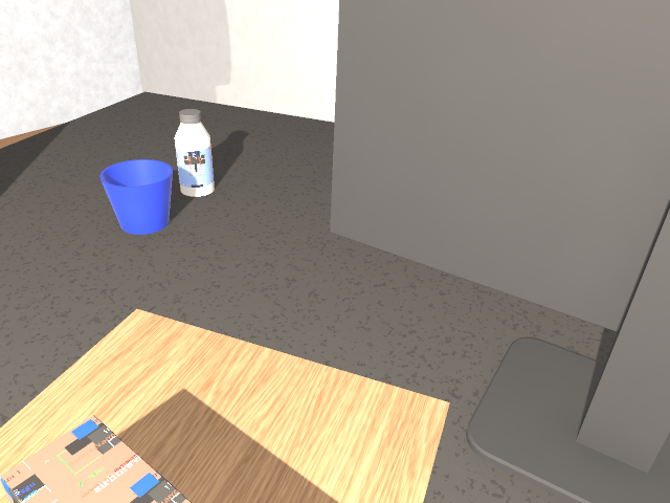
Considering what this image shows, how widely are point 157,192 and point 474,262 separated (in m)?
0.43

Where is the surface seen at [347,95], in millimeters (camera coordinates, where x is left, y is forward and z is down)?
(-10, 463, -131)

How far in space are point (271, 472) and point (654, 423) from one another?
0.965 feet

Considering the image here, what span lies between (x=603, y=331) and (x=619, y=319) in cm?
19.7

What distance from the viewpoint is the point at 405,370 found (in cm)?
53.5

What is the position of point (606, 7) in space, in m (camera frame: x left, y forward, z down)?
(-0.167, 0.338, -0.150)

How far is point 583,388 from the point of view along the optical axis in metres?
0.51

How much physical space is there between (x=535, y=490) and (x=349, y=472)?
146 millimetres

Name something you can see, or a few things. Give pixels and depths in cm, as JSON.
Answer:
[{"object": "cup", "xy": [141, 200], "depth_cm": 69.9}, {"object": "bottle", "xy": [194, 155], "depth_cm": 80.1}]

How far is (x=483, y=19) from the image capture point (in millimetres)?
379

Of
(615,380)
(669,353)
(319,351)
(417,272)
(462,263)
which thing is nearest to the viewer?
(669,353)

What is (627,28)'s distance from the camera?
33.7 centimetres

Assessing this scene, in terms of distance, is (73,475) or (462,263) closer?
(73,475)

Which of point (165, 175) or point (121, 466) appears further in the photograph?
point (165, 175)

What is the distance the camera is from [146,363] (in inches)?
20.82

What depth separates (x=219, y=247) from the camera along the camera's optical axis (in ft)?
2.34

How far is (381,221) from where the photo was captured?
50.0 centimetres

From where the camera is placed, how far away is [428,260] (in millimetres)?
491
